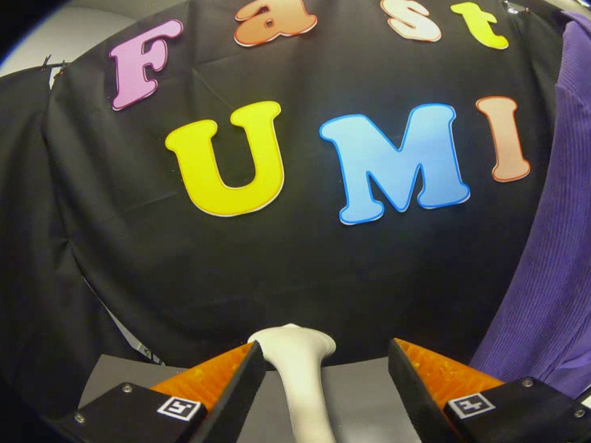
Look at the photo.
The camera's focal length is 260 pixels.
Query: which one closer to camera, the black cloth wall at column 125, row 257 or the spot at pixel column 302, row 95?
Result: spot at pixel column 302, row 95
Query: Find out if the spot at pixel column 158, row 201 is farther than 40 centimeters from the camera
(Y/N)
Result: Y
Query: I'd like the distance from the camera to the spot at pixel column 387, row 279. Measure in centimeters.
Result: 67.7
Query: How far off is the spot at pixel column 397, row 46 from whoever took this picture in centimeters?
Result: 49.1
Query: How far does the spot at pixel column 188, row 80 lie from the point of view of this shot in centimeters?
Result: 53.1
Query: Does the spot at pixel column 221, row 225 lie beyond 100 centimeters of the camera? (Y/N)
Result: N
